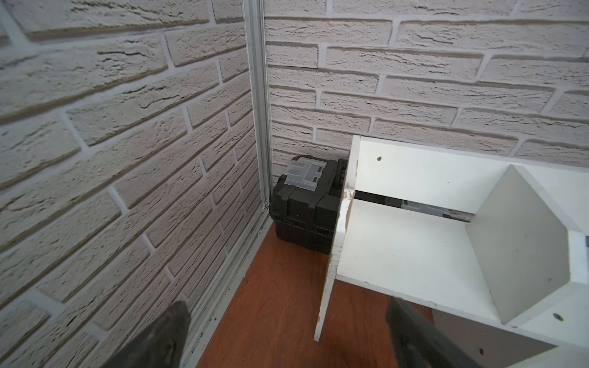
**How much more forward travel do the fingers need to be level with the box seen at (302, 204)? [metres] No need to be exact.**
0.36

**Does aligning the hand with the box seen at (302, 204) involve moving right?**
yes

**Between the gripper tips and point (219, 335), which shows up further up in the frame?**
the gripper tips

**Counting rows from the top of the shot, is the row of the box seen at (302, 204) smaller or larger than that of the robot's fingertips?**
smaller

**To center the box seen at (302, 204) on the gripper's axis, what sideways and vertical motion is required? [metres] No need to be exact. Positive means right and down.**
(0.03, 0.16)

